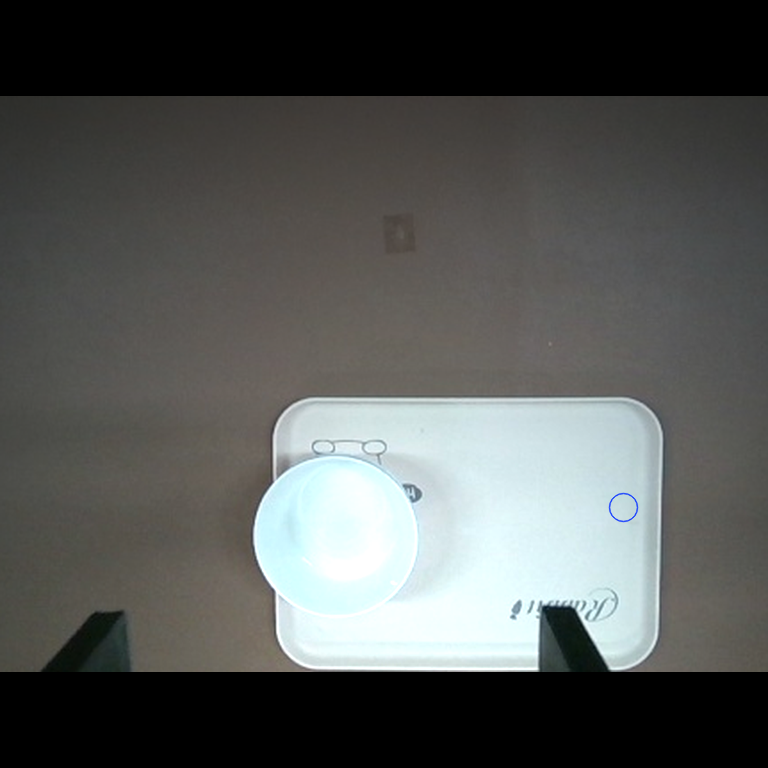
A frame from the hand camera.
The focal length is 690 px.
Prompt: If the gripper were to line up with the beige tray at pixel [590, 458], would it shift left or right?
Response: Right.

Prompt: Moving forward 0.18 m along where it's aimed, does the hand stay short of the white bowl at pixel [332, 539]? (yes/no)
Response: Yes.

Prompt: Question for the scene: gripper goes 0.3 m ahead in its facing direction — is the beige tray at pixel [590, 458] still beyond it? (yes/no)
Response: Yes.

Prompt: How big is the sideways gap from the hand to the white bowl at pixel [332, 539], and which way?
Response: 0.029 m to the left.

